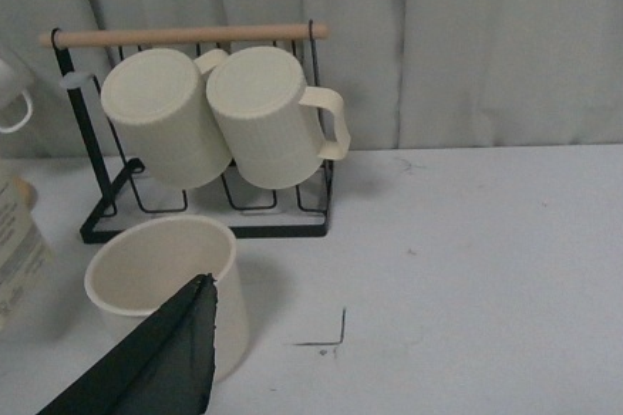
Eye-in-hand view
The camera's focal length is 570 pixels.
the cup at pixel (265, 104) lateral position vs fingertips: Left by 9.2 centimeters
the small white mug at pixel (154, 101) left/right of gripper: Left
gripper approach distance the cup at pixel (265, 104): 30.4 centimeters
fingertips to the small white mug at pixel (154, 101) along approach axis: 30.6 centimeters
